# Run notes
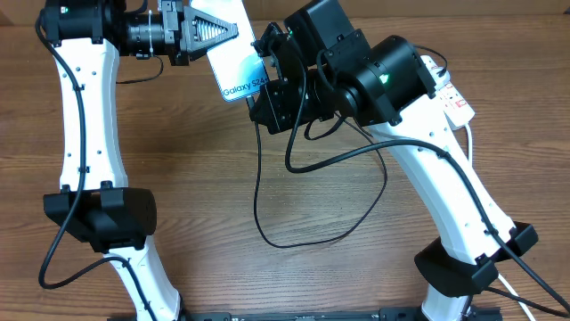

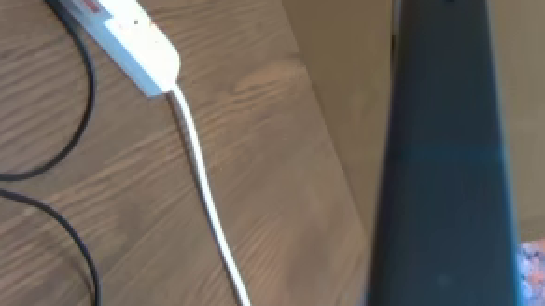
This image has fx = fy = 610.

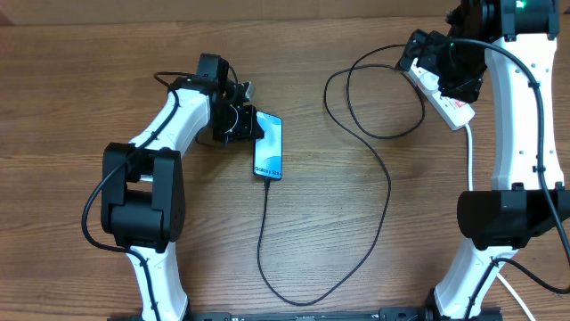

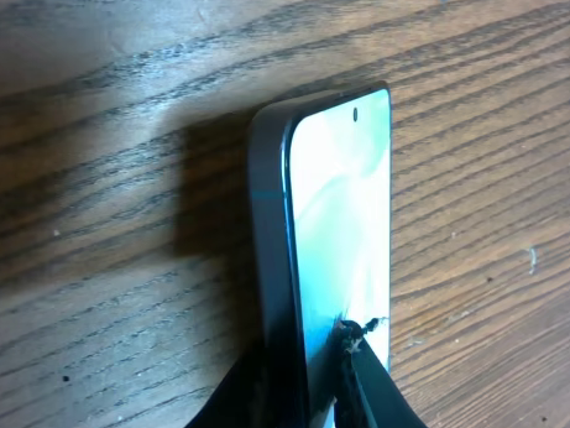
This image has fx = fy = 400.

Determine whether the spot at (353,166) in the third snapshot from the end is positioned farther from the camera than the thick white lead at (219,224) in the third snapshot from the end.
Yep

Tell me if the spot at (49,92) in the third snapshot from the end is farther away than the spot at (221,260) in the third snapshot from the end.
Nope

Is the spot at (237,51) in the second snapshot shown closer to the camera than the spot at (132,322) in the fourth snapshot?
Nope

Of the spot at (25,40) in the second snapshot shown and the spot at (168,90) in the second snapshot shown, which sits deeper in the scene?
spot at (168,90) in the second snapshot shown

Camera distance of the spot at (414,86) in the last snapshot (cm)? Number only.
13

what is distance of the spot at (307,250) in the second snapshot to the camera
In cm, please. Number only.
90

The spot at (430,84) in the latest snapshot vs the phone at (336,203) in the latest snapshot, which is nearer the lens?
phone at (336,203) in the latest snapshot

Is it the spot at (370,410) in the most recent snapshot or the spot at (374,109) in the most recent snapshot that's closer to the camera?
spot at (370,410) in the most recent snapshot

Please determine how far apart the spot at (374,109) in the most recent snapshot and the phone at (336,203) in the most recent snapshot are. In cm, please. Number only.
3

